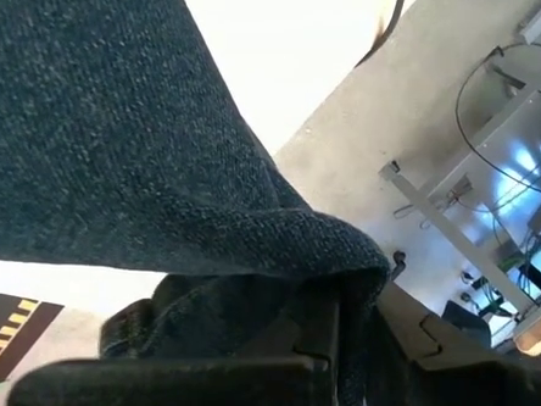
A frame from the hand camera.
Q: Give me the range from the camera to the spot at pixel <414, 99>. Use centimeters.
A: 139.3 centimeters
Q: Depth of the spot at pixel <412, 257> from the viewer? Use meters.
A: 2.124 meters
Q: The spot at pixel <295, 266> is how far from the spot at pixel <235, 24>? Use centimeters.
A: 16.4 centimeters
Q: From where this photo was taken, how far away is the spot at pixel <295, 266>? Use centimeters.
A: 8.9 centimeters
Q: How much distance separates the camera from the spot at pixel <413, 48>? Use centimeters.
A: 125.8 centimeters
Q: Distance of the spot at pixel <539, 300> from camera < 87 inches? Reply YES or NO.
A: YES
